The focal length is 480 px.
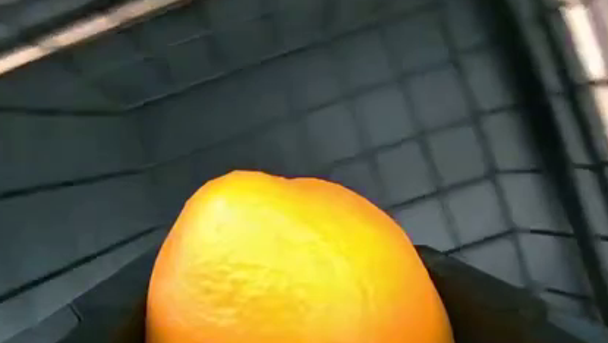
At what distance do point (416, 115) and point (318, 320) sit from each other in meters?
0.162

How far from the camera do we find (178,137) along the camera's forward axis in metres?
0.217

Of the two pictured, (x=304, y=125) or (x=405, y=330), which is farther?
(x=304, y=125)

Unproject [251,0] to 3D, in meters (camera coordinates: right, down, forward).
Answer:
(-0.024, -0.076, 0.217)

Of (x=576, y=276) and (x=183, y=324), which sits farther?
(x=576, y=276)

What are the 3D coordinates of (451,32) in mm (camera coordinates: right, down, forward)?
(65, -61, 221)

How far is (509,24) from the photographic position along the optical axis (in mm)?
219

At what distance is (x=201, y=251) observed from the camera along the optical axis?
3.16 inches

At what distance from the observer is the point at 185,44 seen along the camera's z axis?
0.216 meters

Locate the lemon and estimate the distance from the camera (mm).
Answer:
(296, 317), 74 mm

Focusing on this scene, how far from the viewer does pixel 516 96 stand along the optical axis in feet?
0.728

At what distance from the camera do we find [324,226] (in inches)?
3.27

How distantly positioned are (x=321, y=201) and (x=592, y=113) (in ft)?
0.556

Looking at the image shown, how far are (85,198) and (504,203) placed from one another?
0.632ft

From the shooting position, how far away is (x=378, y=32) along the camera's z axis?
220mm

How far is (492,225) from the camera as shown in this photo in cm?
22.4

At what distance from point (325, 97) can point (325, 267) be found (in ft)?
0.491
